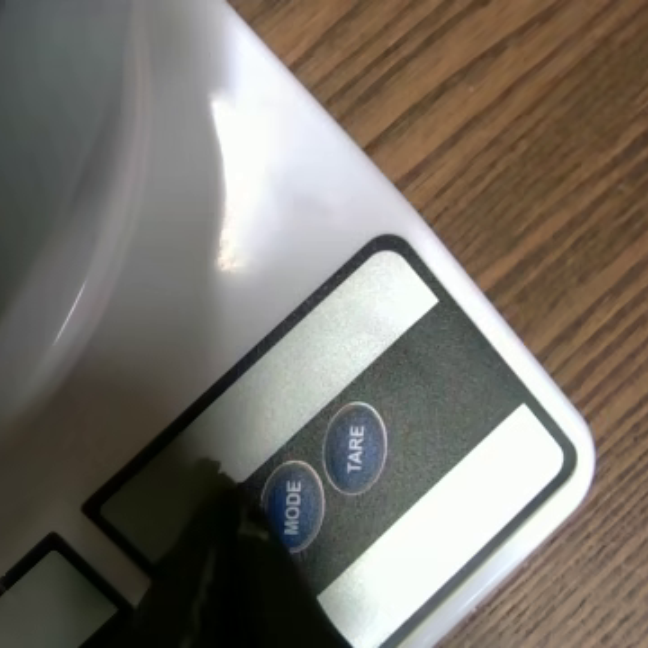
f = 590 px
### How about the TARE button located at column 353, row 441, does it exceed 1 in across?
no

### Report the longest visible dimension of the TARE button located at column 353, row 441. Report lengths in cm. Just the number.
1.6

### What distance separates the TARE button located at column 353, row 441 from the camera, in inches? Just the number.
3.9

